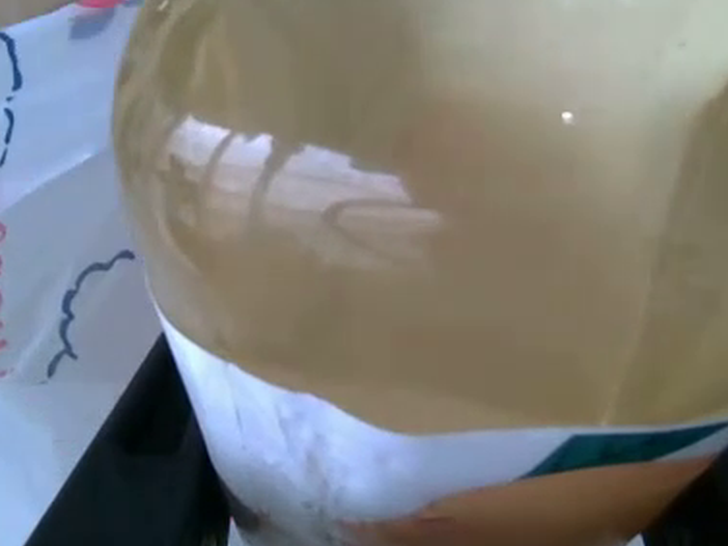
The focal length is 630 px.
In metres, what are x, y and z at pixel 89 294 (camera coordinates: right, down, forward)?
(-0.104, 0.008, 0.238)

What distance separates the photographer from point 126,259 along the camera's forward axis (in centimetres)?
24.6

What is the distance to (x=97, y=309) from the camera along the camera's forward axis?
0.240 metres

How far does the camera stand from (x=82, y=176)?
19.6 centimetres

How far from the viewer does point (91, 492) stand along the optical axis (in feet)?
0.232

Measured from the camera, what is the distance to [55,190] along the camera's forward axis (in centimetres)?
19.3

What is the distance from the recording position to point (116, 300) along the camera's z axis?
24.3 cm

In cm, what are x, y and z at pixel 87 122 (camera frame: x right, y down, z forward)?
(-7.9, -4.3, 18.1)

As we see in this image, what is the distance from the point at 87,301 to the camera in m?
0.238

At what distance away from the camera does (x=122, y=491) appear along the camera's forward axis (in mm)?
71

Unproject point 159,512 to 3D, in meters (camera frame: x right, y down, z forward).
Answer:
(-0.023, 0.027, 0.069)

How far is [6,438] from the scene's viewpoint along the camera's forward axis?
193 mm
